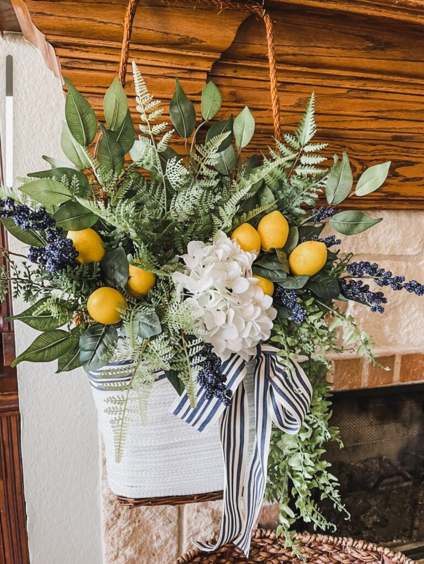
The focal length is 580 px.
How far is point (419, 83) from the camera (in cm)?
142.1
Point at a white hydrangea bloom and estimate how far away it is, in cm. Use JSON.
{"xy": [226, 297], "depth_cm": 92.7}
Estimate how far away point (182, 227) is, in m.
1.01
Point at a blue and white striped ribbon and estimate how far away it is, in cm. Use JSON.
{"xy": [234, 431], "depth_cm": 104.6}
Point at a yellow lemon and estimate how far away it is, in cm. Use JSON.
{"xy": [106, 305], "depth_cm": 91.3}
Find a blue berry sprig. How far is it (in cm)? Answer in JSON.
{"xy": [213, 377], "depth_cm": 94.6}
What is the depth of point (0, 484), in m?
1.41
